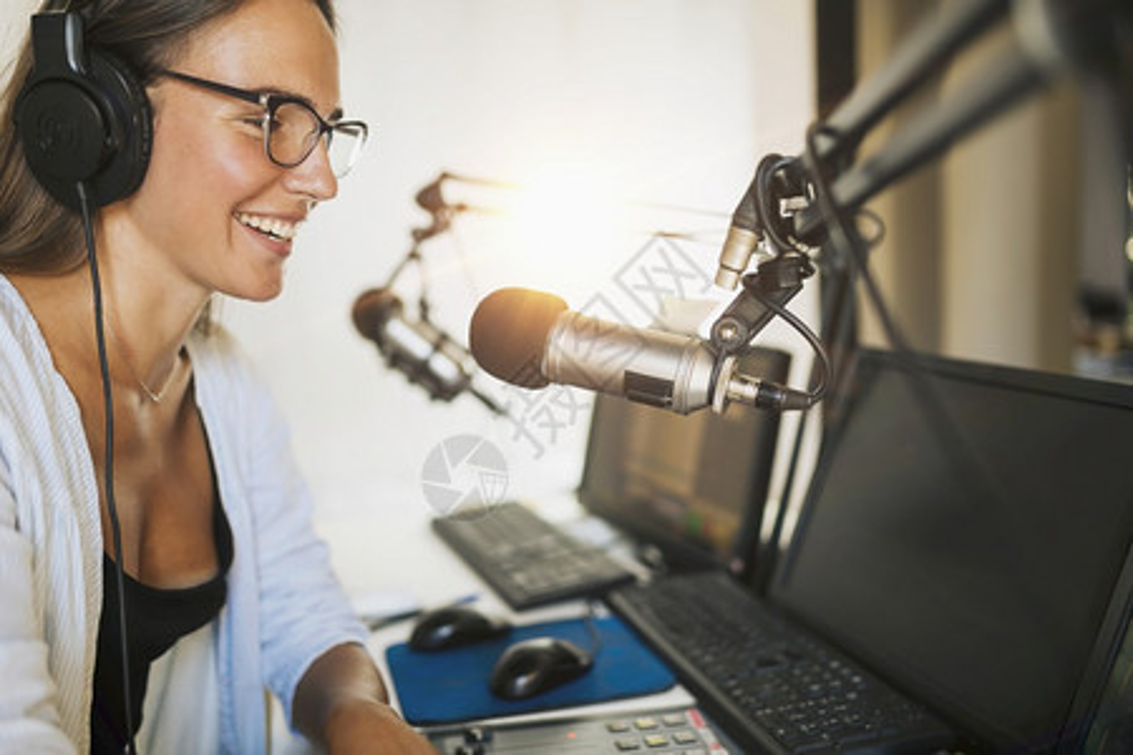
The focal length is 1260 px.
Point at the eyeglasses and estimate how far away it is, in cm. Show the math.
Position in the image: (293, 127)
Edges: (159, 71), (358, 154)
Size in pixels = sqrt((358 - 159)^2 + (154 - 71)^2) = 216 px
True size ≈ 15.7 cm
Distance = focal length * true size / size in pixels = 1260 * 15.7 / 216 = 91.6 cm
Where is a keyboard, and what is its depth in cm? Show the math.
Position in the image: (529, 557)
Edges: (434, 524), (630, 580)
Size in pixels = sqrt((630 - 434)^2 + (580 - 524)^2) = 204 px
True size ≈ 21.4 cm
Distance = focal length * true size / size in pixels = 1260 * 21.4 / 204 = 132.2 cm
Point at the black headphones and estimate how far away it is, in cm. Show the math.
Position in the image: (81, 117)
Edges: (51, 13), (107, 202)
Size in pixels = sqrt((107 - 51)^2 + (202 - 13)^2) = 197 px
True size ≈ 13.3 cm
Distance = focal length * true size / size in pixels = 1260 * 13.3 / 197 = 85.1 cm
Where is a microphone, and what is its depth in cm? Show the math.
Position in the image: (610, 358)
Edges: (472, 325), (811, 403)
Size in pixels = sqrt((811 - 472)^2 + (403 - 325)^2) = 348 px
True size ≈ 21.3 cm
Distance = focal length * true size / size in pixels = 1260 * 21.3 / 348 = 77.1 cm
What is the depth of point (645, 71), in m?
1.09
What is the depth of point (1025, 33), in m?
0.46
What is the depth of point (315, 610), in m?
1.12
